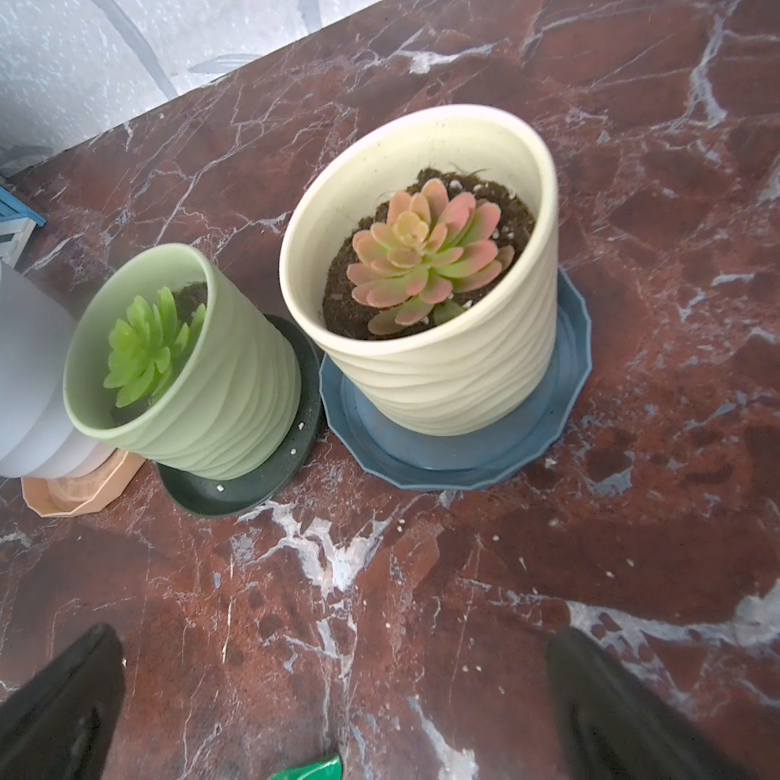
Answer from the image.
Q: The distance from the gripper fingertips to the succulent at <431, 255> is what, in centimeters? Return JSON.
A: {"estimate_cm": 13.0}
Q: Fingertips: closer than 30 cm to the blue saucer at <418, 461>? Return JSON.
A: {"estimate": true}
